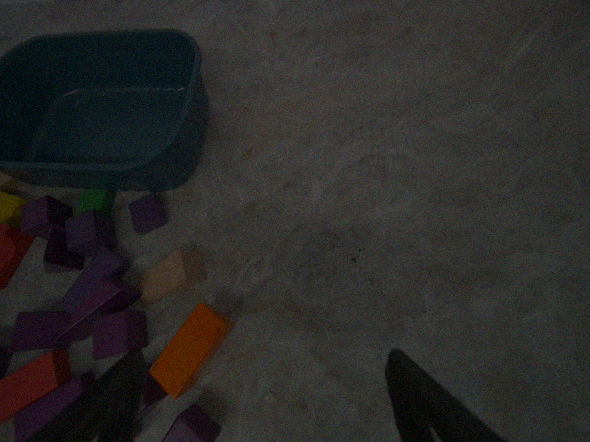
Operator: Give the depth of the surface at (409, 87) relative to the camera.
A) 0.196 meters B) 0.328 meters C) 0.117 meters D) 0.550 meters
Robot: B)
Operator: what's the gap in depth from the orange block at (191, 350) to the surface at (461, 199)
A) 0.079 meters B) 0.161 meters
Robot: A)
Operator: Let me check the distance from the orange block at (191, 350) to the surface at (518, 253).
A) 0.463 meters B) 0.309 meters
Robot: B)
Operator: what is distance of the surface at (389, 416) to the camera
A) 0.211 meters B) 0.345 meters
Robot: A)
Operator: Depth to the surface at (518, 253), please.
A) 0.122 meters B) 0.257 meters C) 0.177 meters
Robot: B)
